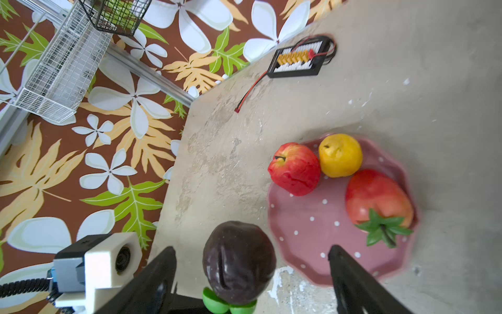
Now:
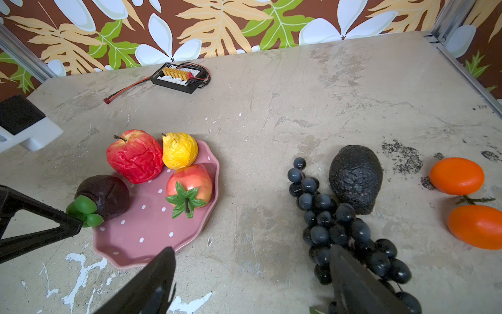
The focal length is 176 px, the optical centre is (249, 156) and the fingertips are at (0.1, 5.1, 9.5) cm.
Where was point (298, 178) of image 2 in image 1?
out of view
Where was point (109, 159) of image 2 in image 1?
[274, 178]
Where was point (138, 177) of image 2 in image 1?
[302, 192]
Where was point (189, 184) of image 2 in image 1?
[386, 210]
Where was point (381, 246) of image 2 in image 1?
out of view
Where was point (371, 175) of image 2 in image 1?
out of view
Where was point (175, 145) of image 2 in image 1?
[339, 155]
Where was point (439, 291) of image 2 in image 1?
out of view
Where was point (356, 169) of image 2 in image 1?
out of view
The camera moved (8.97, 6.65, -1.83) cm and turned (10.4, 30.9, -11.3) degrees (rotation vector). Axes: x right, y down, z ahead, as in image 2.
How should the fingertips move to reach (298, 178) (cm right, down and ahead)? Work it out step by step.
Match in image 1: out of view, so can't triangulate
Estimated depth ≈ 23.4 cm
Right of the camera ≈ 6.5 cm
Down from the camera ≈ 2.7 cm
From the fingertips = (right, down, depth) - fingertips = (6.5, 2.7, 23.4) - (0.1, 5.1, 9.5) = (6.4, -2.4, 13.9) cm
Would the fingertips close on that exact spot? no
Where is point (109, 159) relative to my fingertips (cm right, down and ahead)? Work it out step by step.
Match in image 1: (274, 178)
Lens distortion: small
Corrected for the turn = (274, 178) rotated by (-10.4, -30.9, 11.3) degrees = (165, 210)
Disparity in x = 165 - 109 = 56 px
Pixels from centre = 165 - 249 = -84 px
Depth = (focal length × move right - pixels from centre × move ahead) / disparity = (176 × 8.97 - (-84) × (-1.83)) / 56 = (1578.72 - 153.72) / 56 = 1425 / 56 = 25.4 cm
Right of the camera = (x - centre x) × depth / focal length = (109 - 249) × 25.4 / 176 = -20.2 cm
Down from the camera = (y - centre y) × depth / focal length = (159 - 156) × 25.4 / 176 = 0.4 cm
From the fingertips = (right, down, depth) - fingertips = (-20.2, 0.4, 25.4) - (0.1, 5.1, 9.5) = (-20.3, -4.7, 15.9) cm
Would the fingertips close on that exact spot? no
